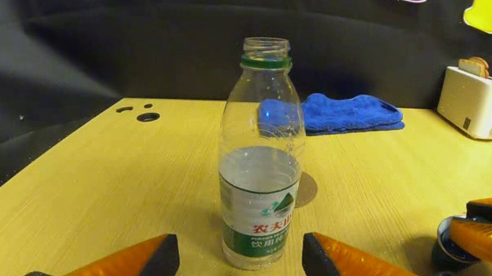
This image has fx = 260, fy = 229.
I'd like to know which is nearer the camera: the blue cloth @ (360, 113) or the bottle. the bottle
gripper aperture needed for the bottle? No need to be exact. ~57 millimeters
